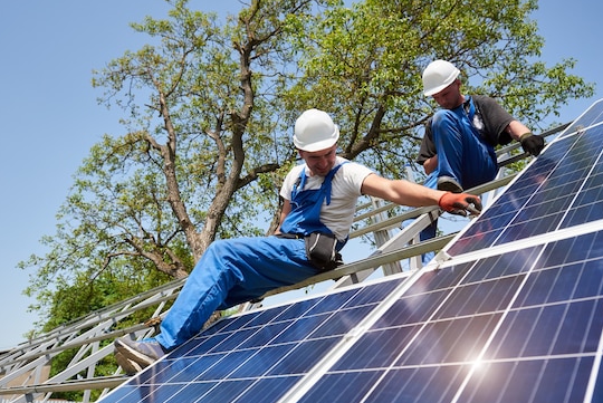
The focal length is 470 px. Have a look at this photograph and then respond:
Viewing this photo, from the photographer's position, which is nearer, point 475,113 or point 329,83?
point 475,113

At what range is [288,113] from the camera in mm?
15558

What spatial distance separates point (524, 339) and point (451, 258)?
109 centimetres

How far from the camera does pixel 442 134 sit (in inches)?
191

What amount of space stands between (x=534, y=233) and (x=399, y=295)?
27.5 inches

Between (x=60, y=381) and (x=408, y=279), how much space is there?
518cm

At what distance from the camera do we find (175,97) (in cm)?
1719

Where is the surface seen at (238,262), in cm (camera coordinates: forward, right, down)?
(367, -50, 49)

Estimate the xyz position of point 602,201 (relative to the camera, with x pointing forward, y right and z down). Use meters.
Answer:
(2.28, 1.44, 0.00)

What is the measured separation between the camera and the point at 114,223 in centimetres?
1557

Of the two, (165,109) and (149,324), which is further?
(165,109)

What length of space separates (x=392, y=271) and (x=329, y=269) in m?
0.81

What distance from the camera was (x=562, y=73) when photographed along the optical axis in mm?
14004

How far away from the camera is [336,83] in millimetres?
13384

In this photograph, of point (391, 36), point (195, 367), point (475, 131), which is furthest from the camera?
point (391, 36)

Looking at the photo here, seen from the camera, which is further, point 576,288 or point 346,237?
point 346,237

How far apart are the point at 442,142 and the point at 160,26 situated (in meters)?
14.6

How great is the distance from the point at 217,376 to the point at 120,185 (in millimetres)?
14953

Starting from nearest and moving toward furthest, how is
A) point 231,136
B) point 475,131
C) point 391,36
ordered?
point 475,131
point 391,36
point 231,136

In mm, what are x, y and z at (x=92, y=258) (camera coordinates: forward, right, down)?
(15204, -6924, 1883)

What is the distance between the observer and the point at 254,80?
1689 cm

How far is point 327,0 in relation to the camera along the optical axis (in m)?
15.5

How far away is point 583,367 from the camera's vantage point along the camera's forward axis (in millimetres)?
1113
